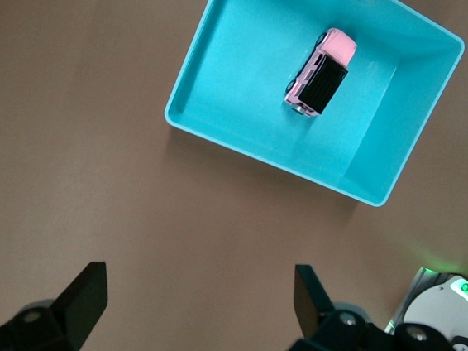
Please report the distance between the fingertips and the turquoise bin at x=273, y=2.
40.8 cm
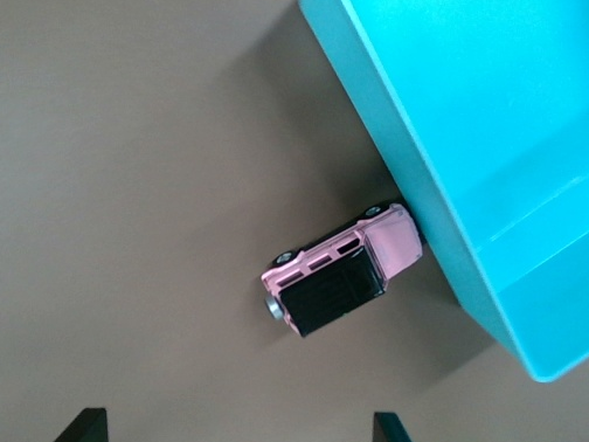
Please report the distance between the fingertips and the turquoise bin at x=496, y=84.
32.9 cm
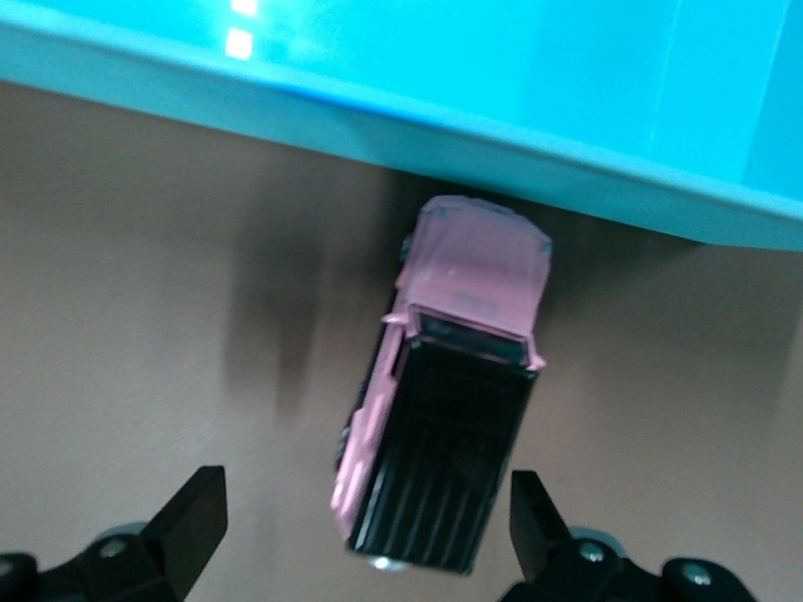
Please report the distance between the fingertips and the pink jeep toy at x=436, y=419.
3.3 cm
